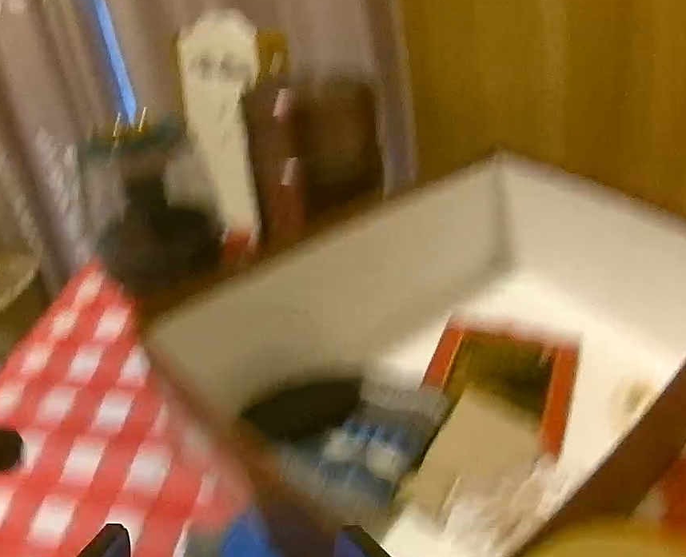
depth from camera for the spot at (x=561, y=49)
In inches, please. It's about 19.6in away.
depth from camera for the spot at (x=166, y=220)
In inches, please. It's about 20.7in away.
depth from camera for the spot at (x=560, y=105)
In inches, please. It's about 20.6in away.
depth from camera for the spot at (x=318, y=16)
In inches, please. It's about 51.5in away.
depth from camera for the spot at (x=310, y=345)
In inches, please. It's about 16.3in away.
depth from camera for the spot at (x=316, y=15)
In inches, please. It's about 51.5in away.
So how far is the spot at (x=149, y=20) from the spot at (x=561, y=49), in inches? Roughly 46.7in in a straight line.
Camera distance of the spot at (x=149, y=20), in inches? It's about 53.9in away.
